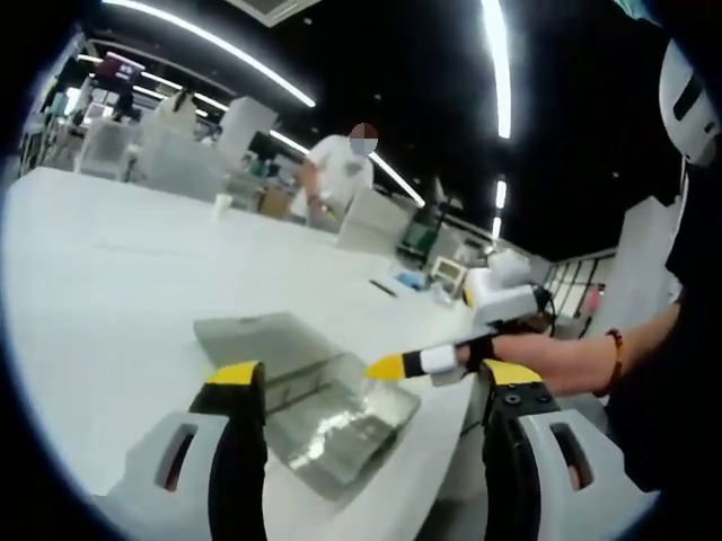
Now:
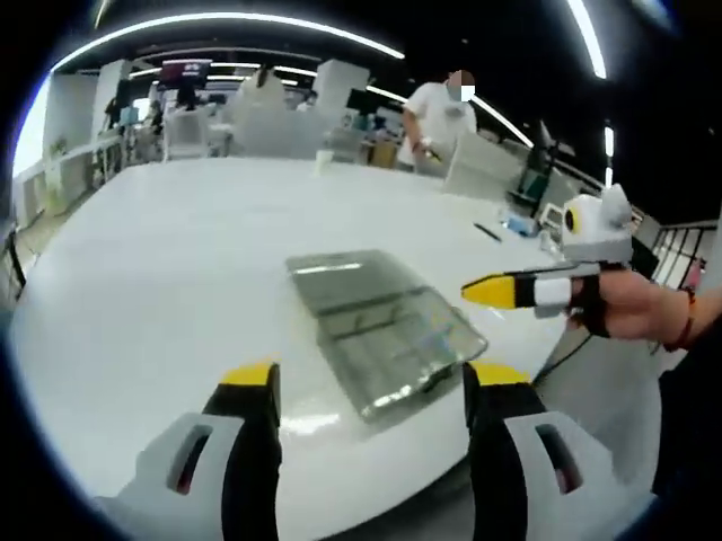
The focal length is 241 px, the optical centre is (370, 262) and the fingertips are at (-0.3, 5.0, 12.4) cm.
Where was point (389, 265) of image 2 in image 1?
[302, 331]
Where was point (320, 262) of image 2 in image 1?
[231, 326]
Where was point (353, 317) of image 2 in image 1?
[281, 390]
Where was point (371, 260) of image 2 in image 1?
[284, 326]
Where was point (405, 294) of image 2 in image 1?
[325, 363]
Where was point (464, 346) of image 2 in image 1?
[396, 409]
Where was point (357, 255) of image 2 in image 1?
[267, 319]
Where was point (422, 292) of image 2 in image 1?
[341, 359]
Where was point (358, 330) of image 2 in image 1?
[285, 403]
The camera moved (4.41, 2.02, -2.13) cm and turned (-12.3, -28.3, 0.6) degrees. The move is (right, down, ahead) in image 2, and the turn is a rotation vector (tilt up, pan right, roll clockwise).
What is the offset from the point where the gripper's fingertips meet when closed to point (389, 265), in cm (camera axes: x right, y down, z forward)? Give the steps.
Same point in image 1: (302, 331)
Lens distortion: too large to triangulate
Depth ≈ 38.0 cm
Right of the camera = (x − centre x) × depth ÷ focal length = (389 − 370) × 38.0 ÷ 241 = 3.0 cm
Down from the camera = (y − centre y) × depth ÷ focal length = (265 − 262) × 38.0 ÷ 241 = 0.5 cm
Offset = (right, down, depth) − fingertips = (3.0, 0.5, 38.0) − (-0.3, 5.0, 12.4) = (3.3, -4.5, 25.6) cm
If I closed now, would that point be between the fingertips? no
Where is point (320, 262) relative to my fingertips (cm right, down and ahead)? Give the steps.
Same point in image 1: (231, 326)
Lens distortion: too large to triangulate
Depth ≈ 34.5 cm
Right of the camera = (x − centre x) × depth ÷ focal length = (320 − 370) × 34.5 ÷ 241 = -7.2 cm
Down from the camera = (y − centre y) × depth ÷ focal length = (262 − 262) × 34.5 ÷ 241 = 0.0 cm
Offset = (right, down, depth) − fingertips = (-7.2, 0.0, 34.5) − (-0.3, 5.0, 12.4) = (-6.9, -5.0, 22.1) cm
If I closed now, would that point be between the fingertips? no
